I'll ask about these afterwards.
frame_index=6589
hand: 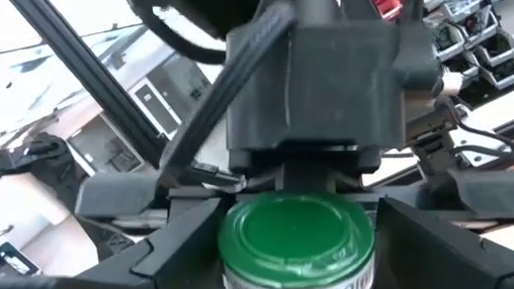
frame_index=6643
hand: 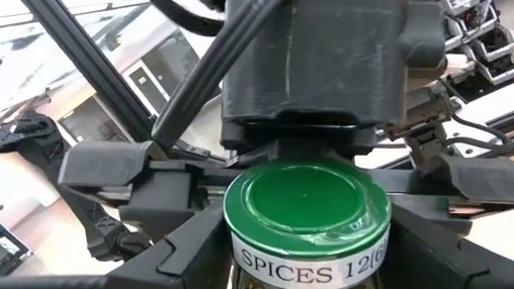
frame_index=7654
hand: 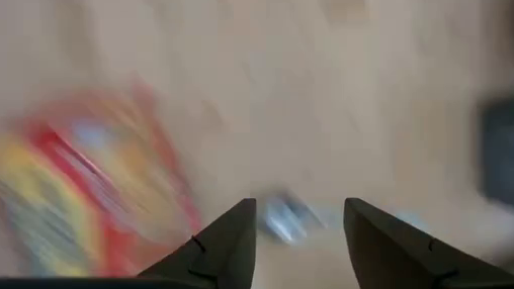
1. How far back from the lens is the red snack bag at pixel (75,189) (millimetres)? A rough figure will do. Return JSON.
{"estimate_mm": 201}
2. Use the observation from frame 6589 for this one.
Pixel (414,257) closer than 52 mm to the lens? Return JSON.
{"estimate": false}
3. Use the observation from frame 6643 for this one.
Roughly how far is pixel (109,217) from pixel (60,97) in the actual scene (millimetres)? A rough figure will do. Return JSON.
{"estimate_mm": 3821}
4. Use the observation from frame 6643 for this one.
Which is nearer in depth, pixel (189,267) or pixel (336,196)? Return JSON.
{"estimate": "pixel (189,267)"}
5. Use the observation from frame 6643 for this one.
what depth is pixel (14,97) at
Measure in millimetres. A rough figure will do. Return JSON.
{"estimate_mm": 3661}
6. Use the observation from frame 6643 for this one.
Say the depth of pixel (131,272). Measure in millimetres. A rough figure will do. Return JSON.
{"estimate_mm": 59}
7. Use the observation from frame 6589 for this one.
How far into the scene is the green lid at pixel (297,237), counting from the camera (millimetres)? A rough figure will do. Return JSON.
{"estimate_mm": 89}
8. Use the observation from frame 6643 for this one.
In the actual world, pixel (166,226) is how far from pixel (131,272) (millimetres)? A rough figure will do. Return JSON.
{"estimate_mm": 65}
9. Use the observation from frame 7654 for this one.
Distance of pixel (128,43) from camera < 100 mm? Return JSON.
{"estimate": false}
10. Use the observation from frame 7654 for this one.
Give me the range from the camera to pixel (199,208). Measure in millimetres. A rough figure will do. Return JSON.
{"estimate_mm": 268}
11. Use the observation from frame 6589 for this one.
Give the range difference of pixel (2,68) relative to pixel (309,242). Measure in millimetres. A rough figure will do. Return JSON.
{"estimate_mm": 3405}
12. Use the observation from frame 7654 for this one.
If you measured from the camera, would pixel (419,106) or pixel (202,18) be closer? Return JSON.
{"estimate": "pixel (202,18)"}
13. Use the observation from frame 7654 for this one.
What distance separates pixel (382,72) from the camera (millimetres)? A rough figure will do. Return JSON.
{"estimate_mm": 314}
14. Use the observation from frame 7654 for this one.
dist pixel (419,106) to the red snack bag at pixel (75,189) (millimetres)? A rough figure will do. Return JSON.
{"estimate_mm": 314}
